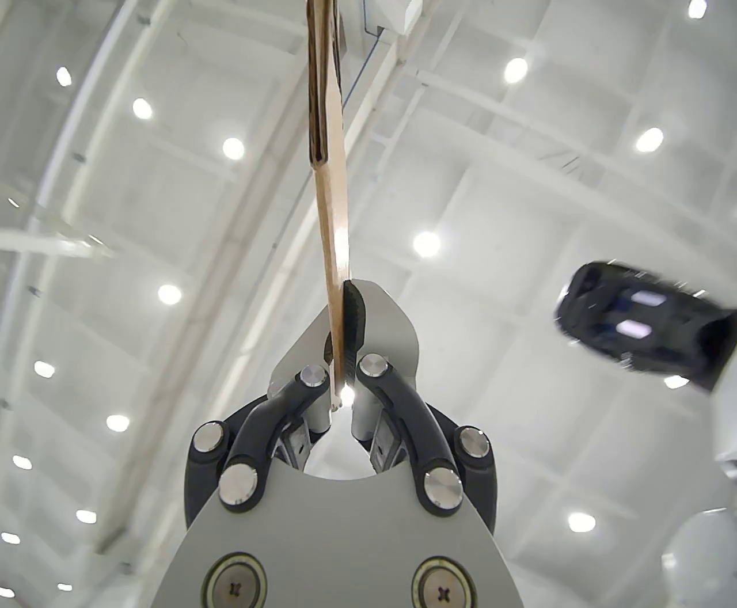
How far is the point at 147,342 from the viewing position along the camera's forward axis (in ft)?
10.39

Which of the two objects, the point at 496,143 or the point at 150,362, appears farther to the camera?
the point at 150,362

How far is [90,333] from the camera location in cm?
330.3

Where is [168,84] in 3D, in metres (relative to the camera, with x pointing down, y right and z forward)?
(-2.360, -1.985, 2.957)

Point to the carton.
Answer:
(330,171)

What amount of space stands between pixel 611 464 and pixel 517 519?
1174mm

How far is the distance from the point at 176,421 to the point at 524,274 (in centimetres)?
430.6

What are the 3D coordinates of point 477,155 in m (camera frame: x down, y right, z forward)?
(-1.404, 1.299, 2.660)

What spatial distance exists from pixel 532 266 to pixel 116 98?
15.336ft

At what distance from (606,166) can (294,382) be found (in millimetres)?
3645

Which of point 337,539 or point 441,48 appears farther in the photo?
point 441,48

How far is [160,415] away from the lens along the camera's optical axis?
3185 mm

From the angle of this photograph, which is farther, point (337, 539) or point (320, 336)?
point (320, 336)

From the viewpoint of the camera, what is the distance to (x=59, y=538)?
139.00 inches

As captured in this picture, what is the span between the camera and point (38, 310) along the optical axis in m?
3.32

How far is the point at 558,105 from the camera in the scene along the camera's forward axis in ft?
7.95

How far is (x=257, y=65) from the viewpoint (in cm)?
277.2

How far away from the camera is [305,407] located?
7.9 cm
